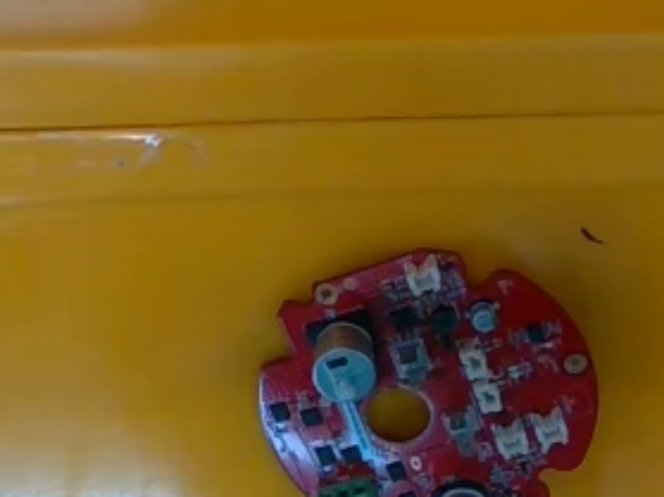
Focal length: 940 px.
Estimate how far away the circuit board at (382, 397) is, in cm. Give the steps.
True size ≈ 9.2 cm
Edges: (260, 397), (596, 397)
Apparent size = 596 - 260 = 336 px
Depth = focal length × true size / apparent size = 940 × 9.2 / 336 = 25.7 cm
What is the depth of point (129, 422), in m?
0.263
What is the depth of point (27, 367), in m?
0.256
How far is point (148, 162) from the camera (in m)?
0.175
